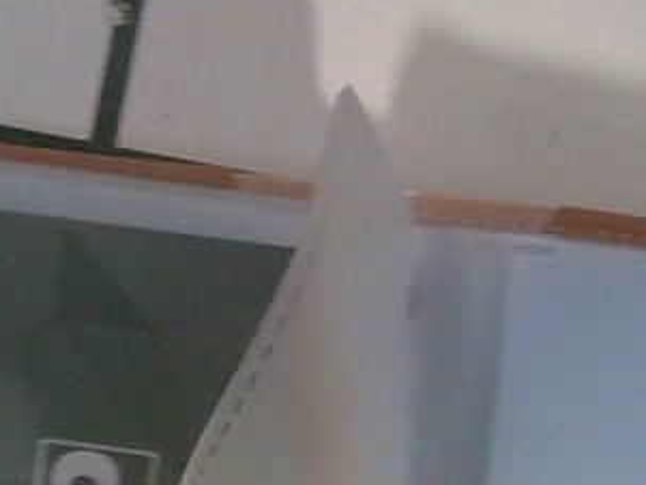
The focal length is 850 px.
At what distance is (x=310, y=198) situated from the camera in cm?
11.9

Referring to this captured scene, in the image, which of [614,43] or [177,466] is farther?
[614,43]

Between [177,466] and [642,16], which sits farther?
[642,16]

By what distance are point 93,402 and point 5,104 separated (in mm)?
46

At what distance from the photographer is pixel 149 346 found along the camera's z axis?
0.105 m

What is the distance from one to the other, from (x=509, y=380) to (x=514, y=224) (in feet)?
0.071

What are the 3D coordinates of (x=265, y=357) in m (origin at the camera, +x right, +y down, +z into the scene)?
(-0.007, 0.014, 0.104)

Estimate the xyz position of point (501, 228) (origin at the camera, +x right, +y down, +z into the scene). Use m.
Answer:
(0.024, -0.002, 0.116)

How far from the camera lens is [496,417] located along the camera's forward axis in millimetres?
110

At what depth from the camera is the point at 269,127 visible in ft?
0.401

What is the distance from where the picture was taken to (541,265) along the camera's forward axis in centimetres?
11.4

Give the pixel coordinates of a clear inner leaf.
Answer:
[301, 466]

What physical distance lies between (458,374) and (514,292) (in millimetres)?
13

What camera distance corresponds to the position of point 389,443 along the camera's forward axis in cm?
10.7

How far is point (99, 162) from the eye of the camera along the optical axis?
4.68 inches

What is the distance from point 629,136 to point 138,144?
0.069 meters

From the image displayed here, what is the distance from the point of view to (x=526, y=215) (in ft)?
0.391
